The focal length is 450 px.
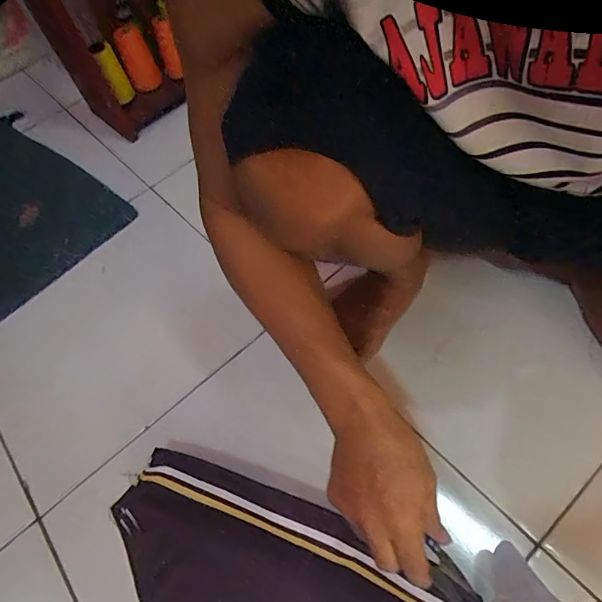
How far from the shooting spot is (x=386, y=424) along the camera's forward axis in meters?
0.351

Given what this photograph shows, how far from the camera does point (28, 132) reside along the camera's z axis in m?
0.899

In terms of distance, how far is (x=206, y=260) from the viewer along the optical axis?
0.930m

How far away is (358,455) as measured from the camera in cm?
34.7

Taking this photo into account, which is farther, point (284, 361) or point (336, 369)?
point (284, 361)

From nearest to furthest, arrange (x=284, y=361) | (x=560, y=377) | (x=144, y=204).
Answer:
(x=560, y=377)
(x=284, y=361)
(x=144, y=204)

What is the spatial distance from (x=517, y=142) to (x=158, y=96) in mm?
883

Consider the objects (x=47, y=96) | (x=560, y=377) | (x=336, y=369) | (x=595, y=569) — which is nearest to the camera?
(x=336, y=369)

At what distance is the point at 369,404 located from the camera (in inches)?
14.02

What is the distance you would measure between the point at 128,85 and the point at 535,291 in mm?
834

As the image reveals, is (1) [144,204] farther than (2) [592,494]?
Yes

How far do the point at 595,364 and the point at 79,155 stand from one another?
981mm

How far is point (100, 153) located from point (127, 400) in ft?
1.955

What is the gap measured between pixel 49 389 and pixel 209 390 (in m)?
0.252

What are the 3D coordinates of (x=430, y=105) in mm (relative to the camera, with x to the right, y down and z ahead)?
(73, -110, 253)

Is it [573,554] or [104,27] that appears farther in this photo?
[104,27]

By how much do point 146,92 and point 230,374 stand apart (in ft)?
2.159

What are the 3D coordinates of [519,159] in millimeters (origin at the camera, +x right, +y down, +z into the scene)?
(137, -89, 282)

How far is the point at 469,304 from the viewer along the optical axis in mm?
618

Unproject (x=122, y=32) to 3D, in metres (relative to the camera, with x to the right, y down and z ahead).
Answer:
(-0.339, -0.510, 0.855)

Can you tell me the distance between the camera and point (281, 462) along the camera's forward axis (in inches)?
21.89

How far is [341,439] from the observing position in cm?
36.3

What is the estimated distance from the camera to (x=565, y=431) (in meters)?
0.514
